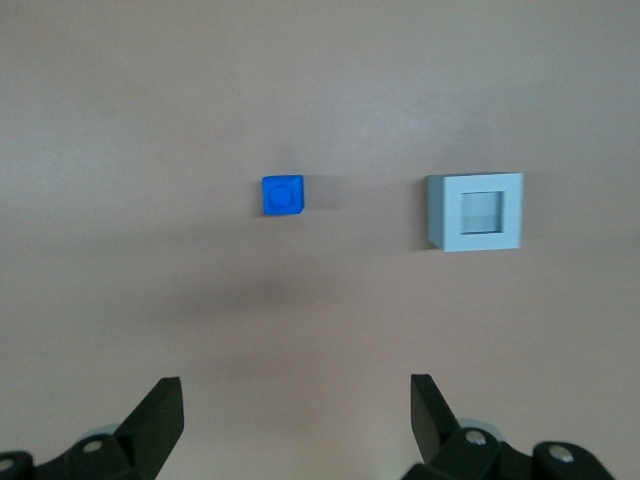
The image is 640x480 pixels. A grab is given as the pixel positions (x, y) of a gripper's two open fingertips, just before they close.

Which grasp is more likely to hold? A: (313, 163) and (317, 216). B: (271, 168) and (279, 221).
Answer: B

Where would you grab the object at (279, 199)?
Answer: [[257, 194], [310, 194]]

